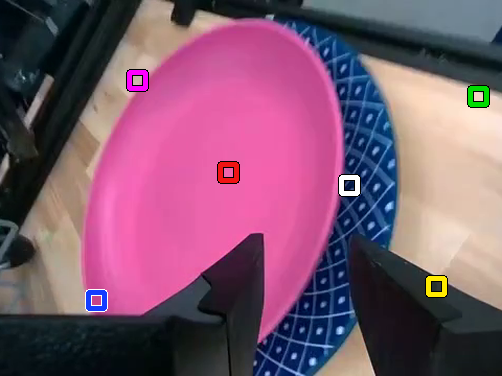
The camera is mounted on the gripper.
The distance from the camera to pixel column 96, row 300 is 21.0 cm.
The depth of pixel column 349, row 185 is 14.2 cm.
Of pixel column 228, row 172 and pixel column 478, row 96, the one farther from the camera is pixel column 228, row 172.
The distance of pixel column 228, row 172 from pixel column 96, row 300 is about 11.4 cm.
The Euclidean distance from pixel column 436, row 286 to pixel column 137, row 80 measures 32.5 cm.
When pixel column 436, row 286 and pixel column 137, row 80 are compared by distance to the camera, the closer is pixel column 436, row 286.
